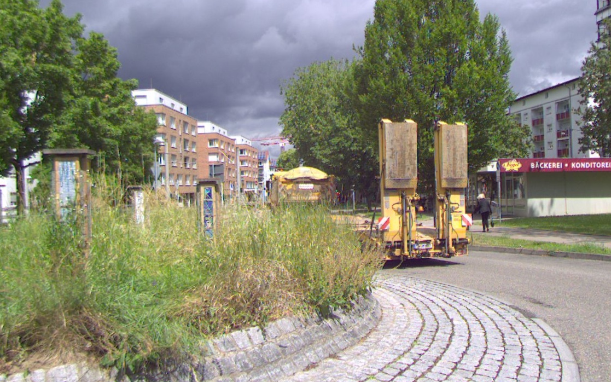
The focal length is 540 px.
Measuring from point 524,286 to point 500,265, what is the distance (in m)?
3.02

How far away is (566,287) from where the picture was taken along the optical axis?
8.81 metres

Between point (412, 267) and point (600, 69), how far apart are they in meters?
37.4

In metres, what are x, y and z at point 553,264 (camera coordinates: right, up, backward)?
(5.61, -1.59, -12.01)

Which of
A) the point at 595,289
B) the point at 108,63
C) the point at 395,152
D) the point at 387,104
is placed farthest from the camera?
the point at 108,63

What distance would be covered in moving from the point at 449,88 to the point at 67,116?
19.5 metres

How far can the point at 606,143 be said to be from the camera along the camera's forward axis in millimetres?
43208

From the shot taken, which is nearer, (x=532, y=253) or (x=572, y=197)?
(x=532, y=253)

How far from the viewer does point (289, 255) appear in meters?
5.47

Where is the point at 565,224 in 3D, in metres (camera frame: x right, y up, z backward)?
(10.30, -1.26, -20.95)

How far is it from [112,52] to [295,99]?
4225 centimetres

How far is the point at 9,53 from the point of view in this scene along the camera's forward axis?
25856mm

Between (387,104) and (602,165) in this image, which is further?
(602,165)

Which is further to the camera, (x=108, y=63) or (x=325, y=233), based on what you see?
(x=108, y=63)

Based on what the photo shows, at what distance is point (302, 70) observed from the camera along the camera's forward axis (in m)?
73.3

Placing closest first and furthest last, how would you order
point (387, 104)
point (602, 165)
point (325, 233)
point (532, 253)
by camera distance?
point (325, 233) < point (532, 253) < point (387, 104) < point (602, 165)

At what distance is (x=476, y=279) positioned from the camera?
382 inches

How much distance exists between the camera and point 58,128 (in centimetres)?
2708

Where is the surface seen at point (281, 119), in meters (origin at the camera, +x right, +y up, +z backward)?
(-3.21, 9.62, -74.98)

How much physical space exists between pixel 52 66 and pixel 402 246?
2270 cm

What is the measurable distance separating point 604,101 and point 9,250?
47.0m

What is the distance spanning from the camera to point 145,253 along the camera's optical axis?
6084mm

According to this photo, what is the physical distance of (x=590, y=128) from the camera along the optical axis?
141ft
